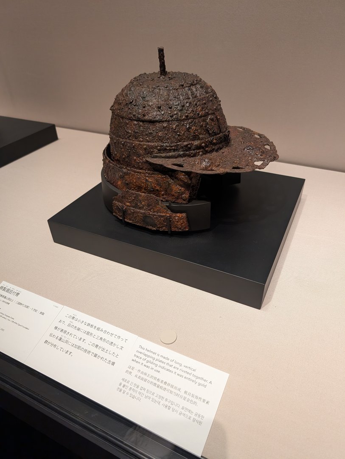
From the look of it, the helmet brim seen at 226,157 is 84.1 cm from the camera.
From the look of it, the corroded helmet dome seen at 172,145 is 82.9 cm from the camera.
From the look of it, the iron spike finial seen at 161,61 is 84.9 cm from the camera.
From the look of it, point 277,7 is 104.3 cm from the camera.
From the look of it, point 79,205 is 100.0 cm from the camera.
From the look of it, point 217,195 is 99.8 cm from the camera.
